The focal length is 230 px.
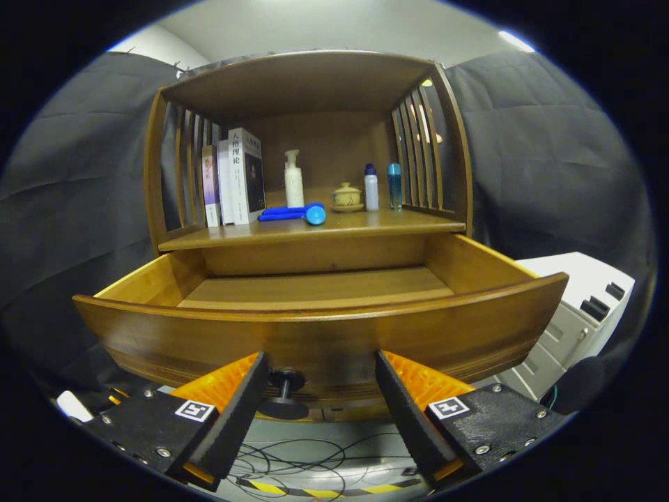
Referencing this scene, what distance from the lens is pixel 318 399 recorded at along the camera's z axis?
0.482 ft

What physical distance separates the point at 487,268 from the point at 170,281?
0.497 m

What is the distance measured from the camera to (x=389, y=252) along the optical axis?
460mm

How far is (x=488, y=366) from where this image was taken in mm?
151

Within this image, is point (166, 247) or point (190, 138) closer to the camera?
point (166, 247)

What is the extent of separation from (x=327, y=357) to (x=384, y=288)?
0.868ft

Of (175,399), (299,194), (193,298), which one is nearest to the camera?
(175,399)

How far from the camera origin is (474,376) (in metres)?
0.149

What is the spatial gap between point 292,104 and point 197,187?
36.1 cm

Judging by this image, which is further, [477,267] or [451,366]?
[477,267]

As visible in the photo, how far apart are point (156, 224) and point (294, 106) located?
1.640 feet

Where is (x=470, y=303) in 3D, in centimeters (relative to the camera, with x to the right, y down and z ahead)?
(9.4, 4.0, 13.4)

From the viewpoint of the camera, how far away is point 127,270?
25.89 inches

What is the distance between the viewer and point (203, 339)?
0.133m

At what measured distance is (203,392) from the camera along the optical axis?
7.7 centimetres

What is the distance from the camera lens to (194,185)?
446 millimetres

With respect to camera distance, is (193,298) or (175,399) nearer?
(175,399)

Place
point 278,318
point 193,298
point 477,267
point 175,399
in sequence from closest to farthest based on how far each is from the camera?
point 175,399 → point 278,318 → point 477,267 → point 193,298

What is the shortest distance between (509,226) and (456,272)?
0.828 metres

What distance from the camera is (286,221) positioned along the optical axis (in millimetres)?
476

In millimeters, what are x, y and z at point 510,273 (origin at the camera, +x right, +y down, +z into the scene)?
(208, 27, 209)

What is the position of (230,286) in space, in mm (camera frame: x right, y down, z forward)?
(-209, 82, 421)

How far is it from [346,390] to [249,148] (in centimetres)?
58.1
